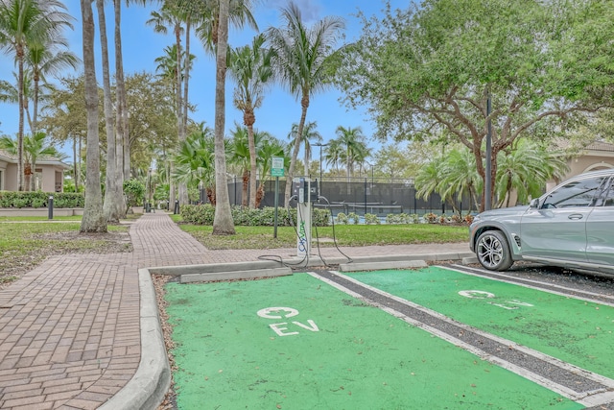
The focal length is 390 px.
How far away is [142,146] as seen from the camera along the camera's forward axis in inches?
1228

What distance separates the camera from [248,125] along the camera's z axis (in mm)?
16094

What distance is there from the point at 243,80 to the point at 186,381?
1470 centimetres

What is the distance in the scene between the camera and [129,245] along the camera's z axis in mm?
9406

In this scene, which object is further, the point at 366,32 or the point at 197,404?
the point at 366,32

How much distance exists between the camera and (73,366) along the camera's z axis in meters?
2.79

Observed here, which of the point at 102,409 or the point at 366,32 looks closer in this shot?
the point at 102,409

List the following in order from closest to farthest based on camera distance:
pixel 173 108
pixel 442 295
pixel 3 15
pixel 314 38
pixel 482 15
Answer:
1. pixel 442 295
2. pixel 482 15
3. pixel 314 38
4. pixel 3 15
5. pixel 173 108

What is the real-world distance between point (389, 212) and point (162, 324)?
62.4 feet

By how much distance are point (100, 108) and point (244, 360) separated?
26.8 meters

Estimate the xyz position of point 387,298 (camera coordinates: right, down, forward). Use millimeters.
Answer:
(1041, 1209, 5117)

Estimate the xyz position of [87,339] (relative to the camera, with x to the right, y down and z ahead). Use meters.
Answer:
(-1.85, 1.13, 3.33)

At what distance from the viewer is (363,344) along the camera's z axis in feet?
11.5

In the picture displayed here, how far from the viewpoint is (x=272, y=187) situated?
64.8 ft

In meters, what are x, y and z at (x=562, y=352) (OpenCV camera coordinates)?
(2.18, 1.26, 3.36)

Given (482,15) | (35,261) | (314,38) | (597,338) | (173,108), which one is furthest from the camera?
(173,108)

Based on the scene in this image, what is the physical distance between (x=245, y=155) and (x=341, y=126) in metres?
32.9

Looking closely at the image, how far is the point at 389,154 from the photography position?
45906 millimetres

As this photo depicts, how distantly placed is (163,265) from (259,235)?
15.2 ft

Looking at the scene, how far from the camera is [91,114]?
36.2 ft

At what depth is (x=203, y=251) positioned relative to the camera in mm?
8422

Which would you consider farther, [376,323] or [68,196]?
[68,196]

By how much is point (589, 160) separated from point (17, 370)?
27.1m
